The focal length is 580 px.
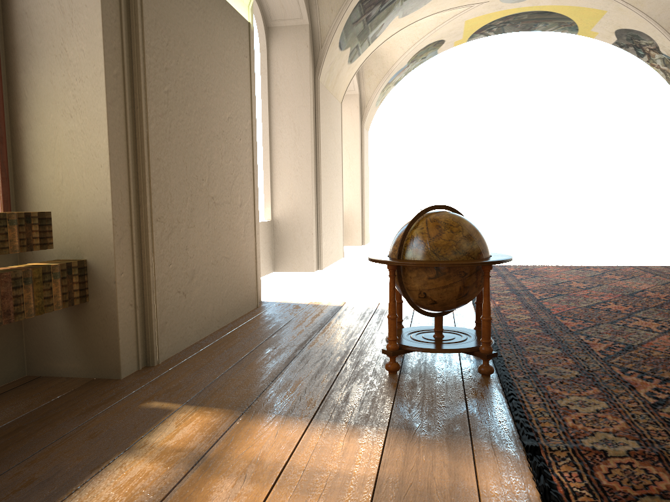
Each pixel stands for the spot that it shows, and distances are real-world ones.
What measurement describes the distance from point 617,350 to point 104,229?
483 cm

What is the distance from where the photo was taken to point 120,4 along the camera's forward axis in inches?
194

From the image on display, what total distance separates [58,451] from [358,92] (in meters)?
17.9

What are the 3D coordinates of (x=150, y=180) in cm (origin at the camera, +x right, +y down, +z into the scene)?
(-167, -75, 525)

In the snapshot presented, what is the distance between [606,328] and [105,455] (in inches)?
212

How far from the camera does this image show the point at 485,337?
4.82 meters

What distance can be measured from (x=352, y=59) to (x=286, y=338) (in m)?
10.3

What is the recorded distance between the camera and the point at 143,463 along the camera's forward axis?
3.32m

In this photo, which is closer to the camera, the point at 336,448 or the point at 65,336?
the point at 336,448

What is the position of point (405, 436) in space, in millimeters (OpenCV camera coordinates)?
(445, 1094, 3635)

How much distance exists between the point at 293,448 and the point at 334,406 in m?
0.77

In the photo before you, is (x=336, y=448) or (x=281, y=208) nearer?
(x=336, y=448)

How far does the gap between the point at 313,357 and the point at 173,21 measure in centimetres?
357

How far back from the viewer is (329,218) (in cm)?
1399

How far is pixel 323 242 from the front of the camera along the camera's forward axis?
13.3 meters

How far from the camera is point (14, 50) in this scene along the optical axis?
4821 millimetres

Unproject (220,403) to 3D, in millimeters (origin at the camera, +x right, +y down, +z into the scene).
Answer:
(-846, 1046, 4298)

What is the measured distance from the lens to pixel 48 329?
16.5ft

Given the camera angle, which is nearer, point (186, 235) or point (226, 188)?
point (186, 235)

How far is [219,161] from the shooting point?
273 inches

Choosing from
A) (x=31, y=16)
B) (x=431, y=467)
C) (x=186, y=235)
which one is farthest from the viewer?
(x=186, y=235)

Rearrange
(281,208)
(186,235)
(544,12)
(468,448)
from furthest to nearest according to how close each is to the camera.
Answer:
(544,12)
(281,208)
(186,235)
(468,448)

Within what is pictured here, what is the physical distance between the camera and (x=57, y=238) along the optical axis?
16.2 feet
